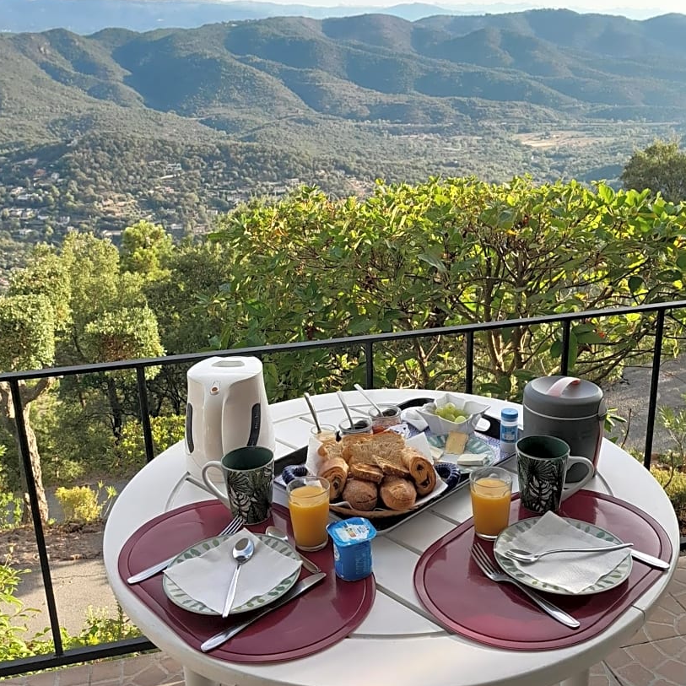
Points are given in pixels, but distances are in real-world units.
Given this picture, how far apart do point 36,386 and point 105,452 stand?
212cm

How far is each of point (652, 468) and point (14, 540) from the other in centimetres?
636

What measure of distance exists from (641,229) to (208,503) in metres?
2.25

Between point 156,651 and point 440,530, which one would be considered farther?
point 156,651

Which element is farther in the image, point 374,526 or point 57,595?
point 57,595

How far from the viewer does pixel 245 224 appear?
3.34 meters

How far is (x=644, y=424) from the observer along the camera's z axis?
7026 mm

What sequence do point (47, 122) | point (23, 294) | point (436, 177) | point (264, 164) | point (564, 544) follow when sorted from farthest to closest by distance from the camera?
point (47, 122) > point (264, 164) > point (23, 294) > point (436, 177) > point (564, 544)

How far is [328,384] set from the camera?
3.16m

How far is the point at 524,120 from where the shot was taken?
15.5m

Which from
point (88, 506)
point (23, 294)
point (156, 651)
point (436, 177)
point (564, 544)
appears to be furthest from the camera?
point (23, 294)

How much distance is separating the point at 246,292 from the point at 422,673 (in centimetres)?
274

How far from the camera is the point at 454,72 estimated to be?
17.5 metres

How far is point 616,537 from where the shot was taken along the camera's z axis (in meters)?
0.99

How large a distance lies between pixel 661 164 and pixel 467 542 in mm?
11393

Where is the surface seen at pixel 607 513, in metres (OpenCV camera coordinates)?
(0.39, 0.25, 1.06)

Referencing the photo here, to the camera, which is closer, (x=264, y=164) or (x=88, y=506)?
(x=88, y=506)

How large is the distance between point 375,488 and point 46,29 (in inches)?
927

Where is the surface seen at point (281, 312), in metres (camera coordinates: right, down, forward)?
(-0.27, -0.13, 3.14)

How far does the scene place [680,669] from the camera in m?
1.61

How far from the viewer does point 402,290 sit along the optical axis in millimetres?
3043

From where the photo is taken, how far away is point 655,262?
2.91 meters

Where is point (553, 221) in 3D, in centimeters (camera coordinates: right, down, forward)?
(85, -49, 286)
